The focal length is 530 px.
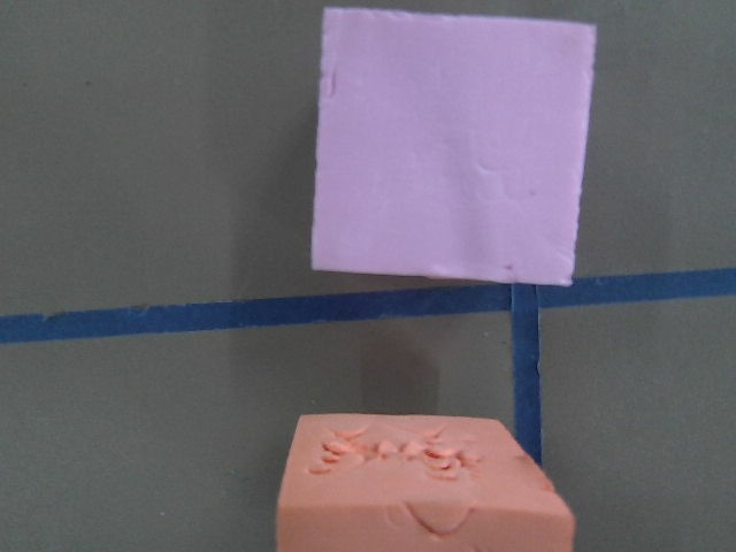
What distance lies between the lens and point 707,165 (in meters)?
0.183

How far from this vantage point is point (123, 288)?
184mm

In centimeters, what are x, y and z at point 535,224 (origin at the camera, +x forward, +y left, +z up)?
(12.5, -3.9, 1.3)

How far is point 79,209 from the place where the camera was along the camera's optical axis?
0.181 m

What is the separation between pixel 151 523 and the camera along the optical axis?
0.636 feet

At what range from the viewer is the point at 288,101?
178 mm

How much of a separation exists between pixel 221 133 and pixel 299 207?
0.116 ft

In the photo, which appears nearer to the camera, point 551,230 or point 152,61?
point 551,230

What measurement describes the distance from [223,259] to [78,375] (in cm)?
6.6

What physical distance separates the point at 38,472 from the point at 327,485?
0.133m

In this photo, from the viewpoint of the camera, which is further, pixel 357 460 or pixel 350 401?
pixel 350 401

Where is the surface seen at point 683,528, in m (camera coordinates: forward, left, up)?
(0.198, -0.117, -0.093)

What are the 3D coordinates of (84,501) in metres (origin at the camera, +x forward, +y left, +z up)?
(0.192, 0.103, -0.081)

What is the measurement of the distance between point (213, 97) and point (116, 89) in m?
0.032

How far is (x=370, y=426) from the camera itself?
148mm

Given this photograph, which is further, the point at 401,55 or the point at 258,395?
the point at 258,395

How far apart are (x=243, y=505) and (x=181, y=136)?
0.433 feet

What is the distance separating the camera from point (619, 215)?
18.5cm

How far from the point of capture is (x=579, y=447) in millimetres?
194

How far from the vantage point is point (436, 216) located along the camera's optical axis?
124 mm

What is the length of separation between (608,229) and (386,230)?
0.328 feet
